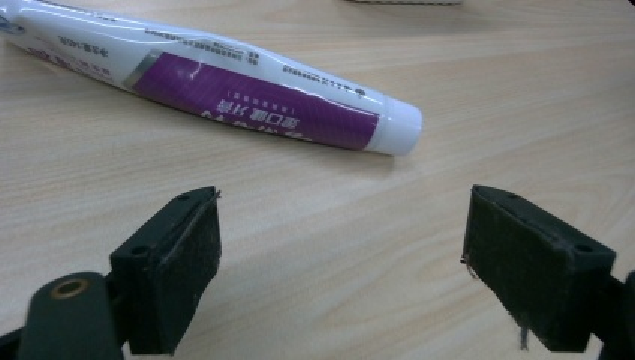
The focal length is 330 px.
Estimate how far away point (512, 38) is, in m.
0.29
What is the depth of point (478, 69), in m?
0.25
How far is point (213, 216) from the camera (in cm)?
8.9
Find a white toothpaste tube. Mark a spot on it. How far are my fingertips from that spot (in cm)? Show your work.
Where the fingertips would meet: pixel (345, 201), depth ≈ 11.4 cm
White toothpaste tube: pixel (190, 69), depth ≈ 13.9 cm
Forward = object depth − fingertip depth = 13.9 − 11.4 = 2.5 cm
Right of the fingertips ≈ -6.4 cm
Down from the fingertips ≈ -5.5 cm
Distance = √(forward² + right² + down²) = √(2.5² + (-6.4)² + (-5.5)²) = 8.8 cm
